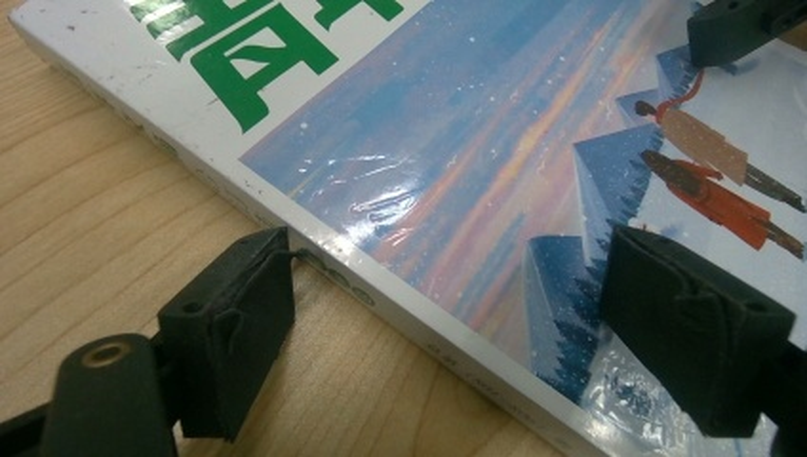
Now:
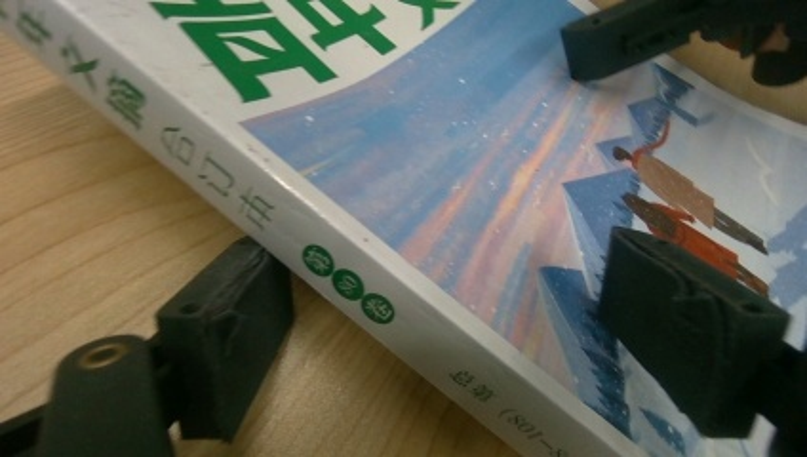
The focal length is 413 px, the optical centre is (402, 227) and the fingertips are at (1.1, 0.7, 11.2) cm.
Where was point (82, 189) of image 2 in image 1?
[107, 148]
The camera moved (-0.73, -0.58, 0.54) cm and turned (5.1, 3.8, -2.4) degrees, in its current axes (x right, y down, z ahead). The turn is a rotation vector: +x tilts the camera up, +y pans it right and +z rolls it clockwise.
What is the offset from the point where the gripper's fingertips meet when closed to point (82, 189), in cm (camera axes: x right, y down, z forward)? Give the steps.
In image 1: (107, 148)
Lens distortion: small
Corrected for the turn = (107, 148) rotated by (-5.1, -3.8, 2.4) degrees = (71, 169)
Shift in y = 169 - 189 = -20 px
Pixels from centre = 169 - 227 = -58 px
Depth = (focal length * move down - pixels from centre * move ahead) / shift = (413 * (-0.58) - (-58) * 0.54) / (-20) = (-239.54 - (-31.32)) / (-20) = -208.22 / (-20) = 10.4 cm
Right of the camera = (x - centre x) * depth / focal length = (82 - 402) * 10.4 / 413 = -8.1 cm
Down from the camera = (y - centre y) * depth / focal length = (189 - 227) * 10.4 / 413 = -1.0 cm
From the fingertips = (right, down, depth) - fingertips = (-8.1, -1.0, 10.4) - (1.1, 0.7, 11.2) = (-9.2, -1.7, -0.8) cm
Between the fingers? no
